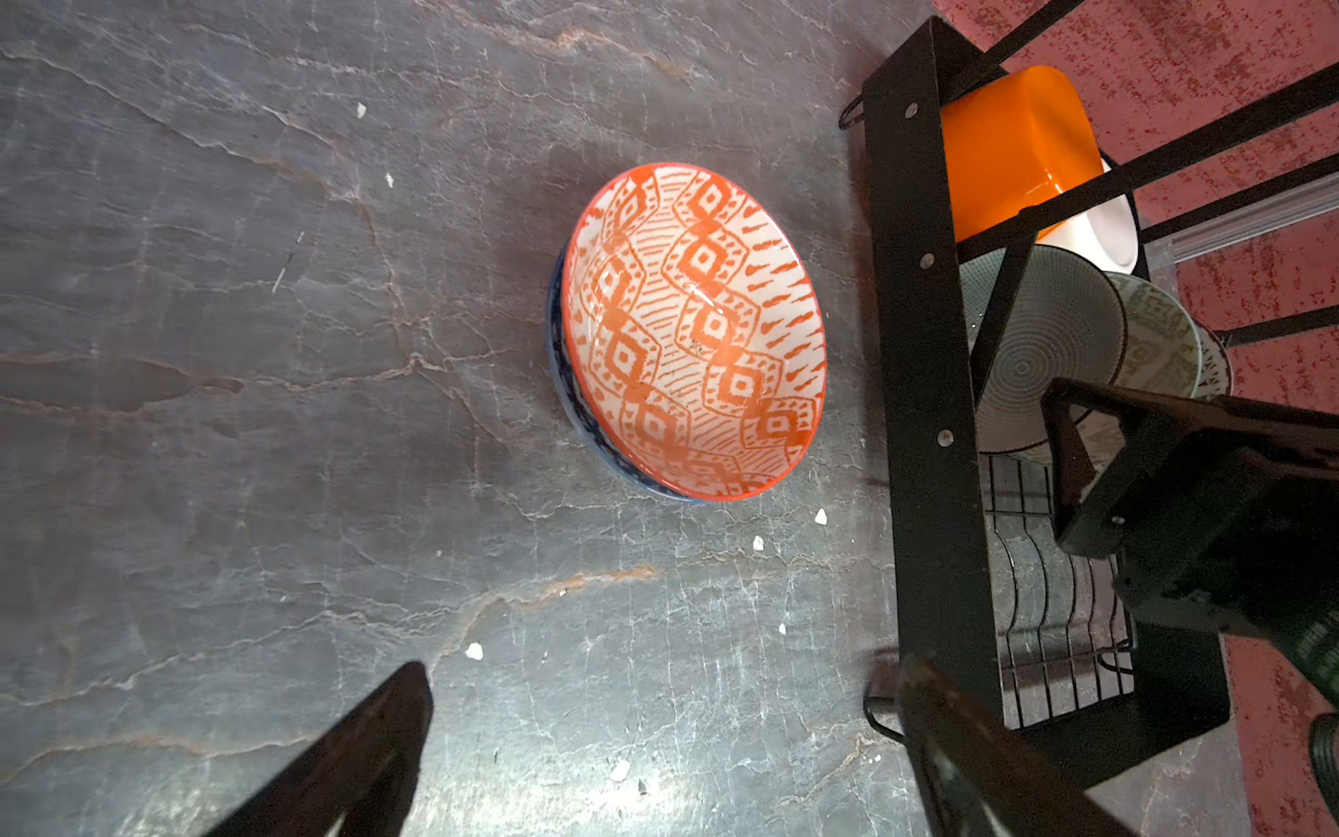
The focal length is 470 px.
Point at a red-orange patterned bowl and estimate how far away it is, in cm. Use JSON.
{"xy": [690, 306], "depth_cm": 22.0}
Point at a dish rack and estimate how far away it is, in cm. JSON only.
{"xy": [1011, 612], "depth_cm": 34.4}
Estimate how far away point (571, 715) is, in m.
0.19
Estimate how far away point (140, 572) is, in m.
0.14
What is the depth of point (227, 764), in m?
0.15
